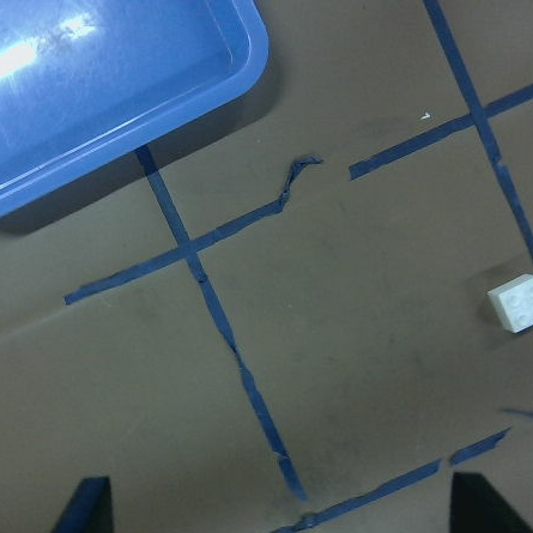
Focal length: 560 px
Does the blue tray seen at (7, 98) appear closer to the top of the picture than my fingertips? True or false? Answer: True.
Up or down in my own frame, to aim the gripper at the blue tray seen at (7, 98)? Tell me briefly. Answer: It's up.
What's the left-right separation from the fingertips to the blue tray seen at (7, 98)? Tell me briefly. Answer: Close to 0.184 m left.
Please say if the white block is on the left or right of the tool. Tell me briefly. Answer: Hmm, right.
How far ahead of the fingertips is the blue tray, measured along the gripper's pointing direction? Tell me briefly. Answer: 0.274 m or so.
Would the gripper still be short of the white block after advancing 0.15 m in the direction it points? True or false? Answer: true
